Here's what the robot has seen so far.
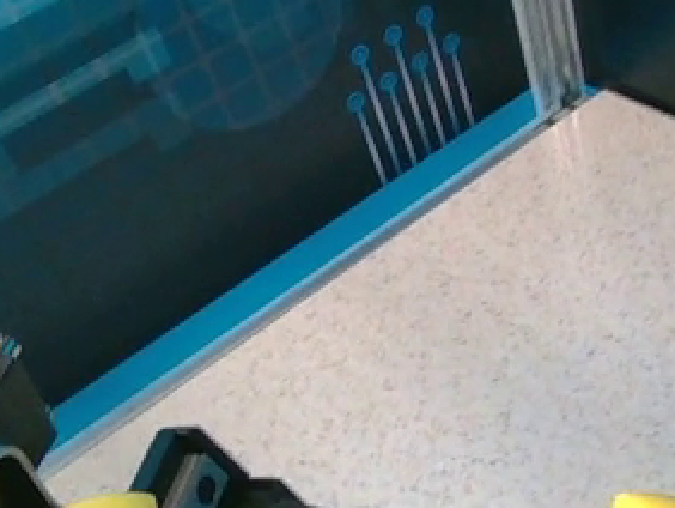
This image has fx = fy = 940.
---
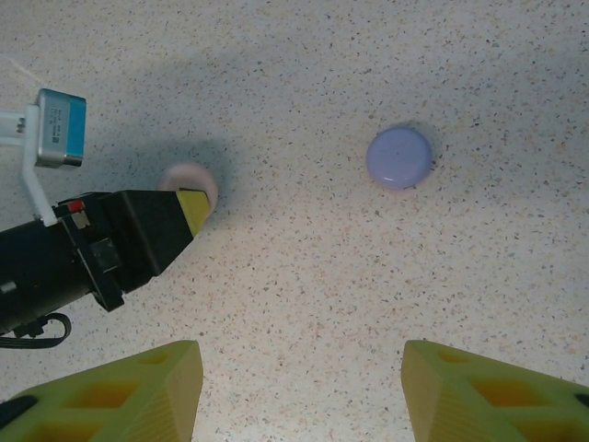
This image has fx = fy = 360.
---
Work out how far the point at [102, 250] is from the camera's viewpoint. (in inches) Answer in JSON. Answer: {"answer_in": 8.3}
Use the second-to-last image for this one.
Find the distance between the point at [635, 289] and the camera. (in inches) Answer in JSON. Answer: {"answer_in": 27.5}
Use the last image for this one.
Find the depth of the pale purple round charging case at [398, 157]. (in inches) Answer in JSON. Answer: {"answer_in": 10.7}
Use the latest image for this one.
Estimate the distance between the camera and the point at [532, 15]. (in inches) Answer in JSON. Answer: {"answer_in": 11.1}
